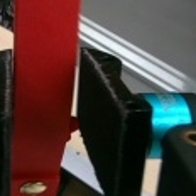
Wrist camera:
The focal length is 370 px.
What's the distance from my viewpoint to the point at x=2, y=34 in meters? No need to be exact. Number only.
0.4
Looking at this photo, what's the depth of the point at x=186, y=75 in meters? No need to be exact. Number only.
1.2
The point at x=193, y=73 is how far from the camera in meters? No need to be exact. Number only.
1.2
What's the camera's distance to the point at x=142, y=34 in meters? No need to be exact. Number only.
1.2
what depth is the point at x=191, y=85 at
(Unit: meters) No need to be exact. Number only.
1.2
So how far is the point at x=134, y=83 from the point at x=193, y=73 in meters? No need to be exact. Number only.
0.2
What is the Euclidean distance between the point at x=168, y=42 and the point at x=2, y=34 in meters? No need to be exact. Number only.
0.9
